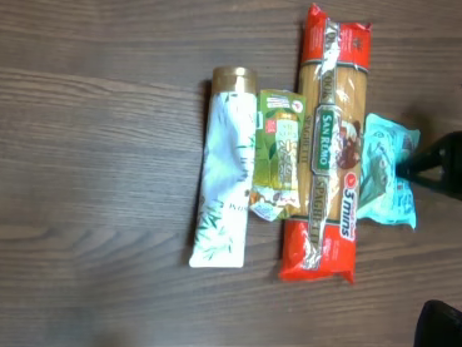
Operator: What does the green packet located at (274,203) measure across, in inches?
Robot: 1.7 inches
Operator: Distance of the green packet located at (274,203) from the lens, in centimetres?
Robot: 42.8 centimetres
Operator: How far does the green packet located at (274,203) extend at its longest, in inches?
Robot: 5.5 inches
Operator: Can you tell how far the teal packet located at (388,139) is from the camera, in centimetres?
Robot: 47.9 centimetres
